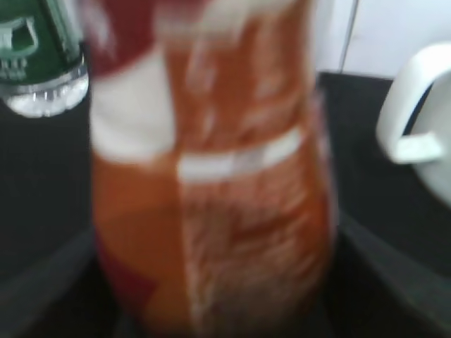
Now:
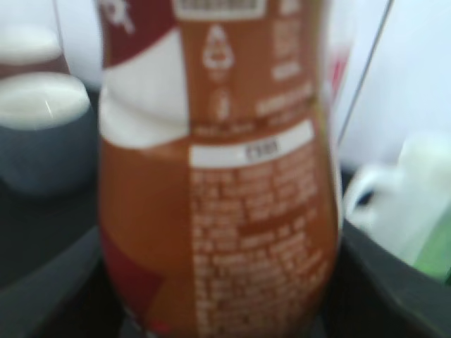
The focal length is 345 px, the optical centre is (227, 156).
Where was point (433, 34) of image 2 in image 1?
out of view
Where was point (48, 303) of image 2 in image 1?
on the gripper
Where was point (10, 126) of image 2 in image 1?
out of view
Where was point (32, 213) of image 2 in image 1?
out of view
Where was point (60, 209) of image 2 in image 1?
out of view
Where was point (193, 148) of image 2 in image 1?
moved
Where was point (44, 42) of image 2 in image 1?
out of view
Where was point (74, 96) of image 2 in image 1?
out of view
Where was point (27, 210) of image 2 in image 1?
out of view
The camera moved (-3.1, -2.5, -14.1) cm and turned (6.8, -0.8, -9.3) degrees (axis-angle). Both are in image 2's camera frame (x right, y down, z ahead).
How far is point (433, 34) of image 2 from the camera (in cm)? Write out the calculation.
In image 1: out of view, so can't triangulate
Estimated depth ≈ 35.4 cm
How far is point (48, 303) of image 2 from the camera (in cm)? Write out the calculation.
In image 1: it moves with the camera, so can't triangulate
Estimated depth ≈ 6.3 cm
